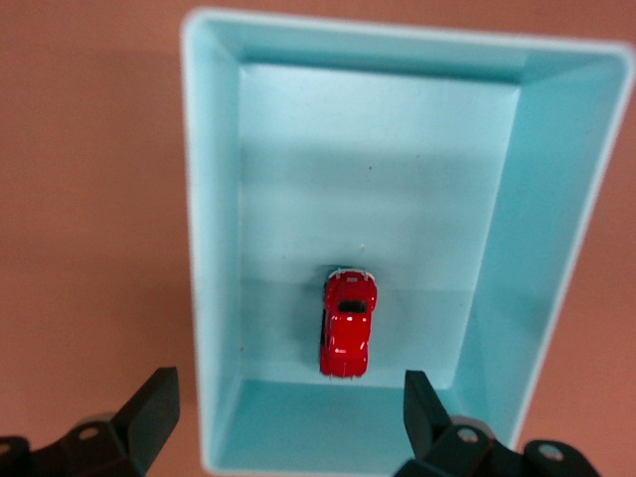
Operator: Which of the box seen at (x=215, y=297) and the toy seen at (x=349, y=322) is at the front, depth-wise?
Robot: The box.
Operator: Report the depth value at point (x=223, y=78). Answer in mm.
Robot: Around 254 mm.
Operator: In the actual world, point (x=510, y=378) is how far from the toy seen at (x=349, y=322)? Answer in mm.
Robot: Around 131 mm.
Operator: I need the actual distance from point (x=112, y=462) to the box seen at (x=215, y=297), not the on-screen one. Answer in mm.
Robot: Around 187 mm.
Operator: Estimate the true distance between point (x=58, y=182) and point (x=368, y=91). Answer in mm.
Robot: Around 266 mm.
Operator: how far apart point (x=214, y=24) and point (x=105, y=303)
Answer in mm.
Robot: Around 273 mm.
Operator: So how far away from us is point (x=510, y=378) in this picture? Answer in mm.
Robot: Around 296 mm.
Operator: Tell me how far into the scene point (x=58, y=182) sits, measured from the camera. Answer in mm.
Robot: Around 318 mm.
